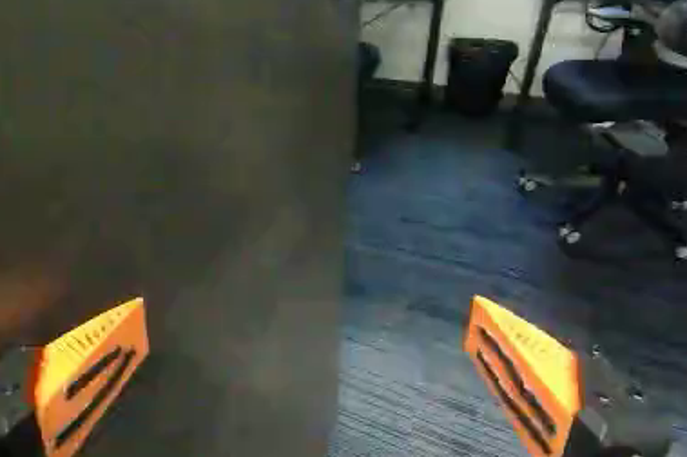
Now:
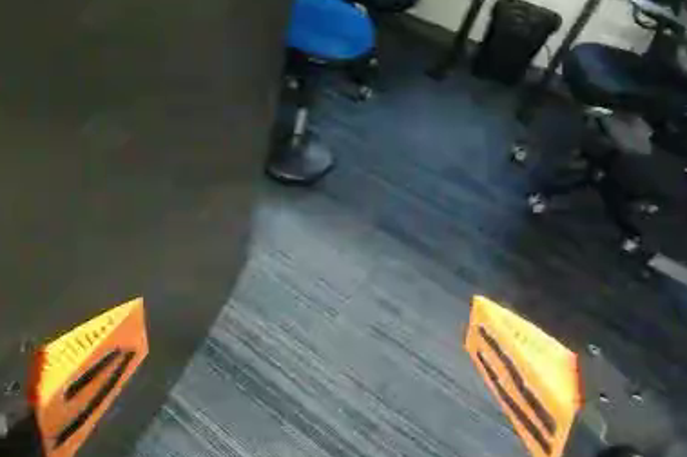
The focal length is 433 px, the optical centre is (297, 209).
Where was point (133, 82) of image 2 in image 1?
hidden
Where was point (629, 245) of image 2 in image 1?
[684, 253]
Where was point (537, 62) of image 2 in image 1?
[507, 91]
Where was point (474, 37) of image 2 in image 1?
[438, 83]
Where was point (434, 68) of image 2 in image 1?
[407, 121]
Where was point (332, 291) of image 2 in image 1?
[388, 405]
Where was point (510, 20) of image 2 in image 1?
[469, 59]
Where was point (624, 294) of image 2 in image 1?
out of view
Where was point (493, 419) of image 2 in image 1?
out of view
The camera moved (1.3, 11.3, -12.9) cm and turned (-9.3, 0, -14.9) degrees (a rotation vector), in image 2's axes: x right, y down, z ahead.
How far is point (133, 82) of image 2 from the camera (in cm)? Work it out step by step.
In image 1: hidden, so can't triangulate
Depth by eye ≈ 40.3 cm
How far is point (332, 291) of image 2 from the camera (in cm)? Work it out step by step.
In image 1: (388, 405)
Lens distortion: small
With the camera's turn undone = (388, 405) rotated by (9.3, 0, 14.9) degrees = (341, 342)
Disparity in y = 342 - 291 = 51 px
Pixels from centre = 342 - 209 = 133 px
Depth = (focal length · move down - pixels from centre · move ahead) / disparity = (433 · 11.3 - 133 · (-12.9)) / 51 = (4892.9 - (-1715.7)) / 51 = 6608.6 / 51 = 129.6 cm
